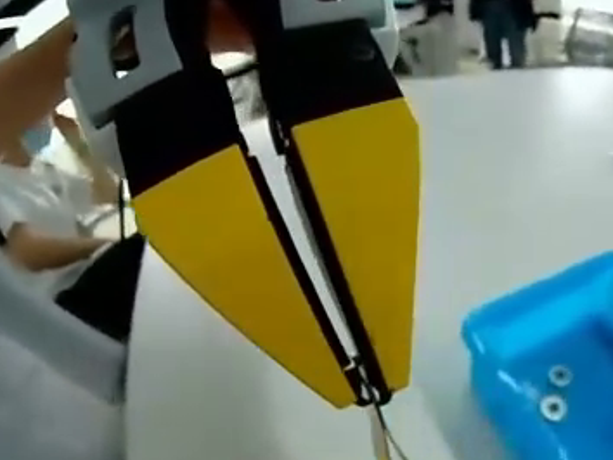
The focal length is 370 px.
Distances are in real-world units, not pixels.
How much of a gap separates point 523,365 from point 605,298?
0.236 ft

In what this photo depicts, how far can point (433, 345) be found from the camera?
214mm

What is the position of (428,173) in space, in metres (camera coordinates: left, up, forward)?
(-0.131, 0.064, 0.384)

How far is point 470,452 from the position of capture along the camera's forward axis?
15.2 cm

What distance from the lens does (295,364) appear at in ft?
0.203

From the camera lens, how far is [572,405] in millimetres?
147

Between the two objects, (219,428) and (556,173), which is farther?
(556,173)

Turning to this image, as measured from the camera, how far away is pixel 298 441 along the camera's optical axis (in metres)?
0.188

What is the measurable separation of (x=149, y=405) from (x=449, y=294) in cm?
24.1

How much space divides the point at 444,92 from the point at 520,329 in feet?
1.825

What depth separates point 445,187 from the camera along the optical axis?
35.4 centimetres

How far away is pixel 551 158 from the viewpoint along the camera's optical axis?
0.362 metres

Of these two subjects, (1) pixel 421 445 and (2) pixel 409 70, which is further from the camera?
(2) pixel 409 70

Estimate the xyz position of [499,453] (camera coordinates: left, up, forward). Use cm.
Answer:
(-9.6, -11.7, 14.5)

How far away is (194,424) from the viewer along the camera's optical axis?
0.216 m

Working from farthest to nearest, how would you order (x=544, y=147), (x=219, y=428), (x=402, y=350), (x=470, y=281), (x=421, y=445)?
(x=544, y=147) → (x=470, y=281) → (x=219, y=428) → (x=421, y=445) → (x=402, y=350)

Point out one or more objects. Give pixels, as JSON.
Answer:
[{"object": "tweezers", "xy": [383, 438]}]

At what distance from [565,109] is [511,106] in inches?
3.77
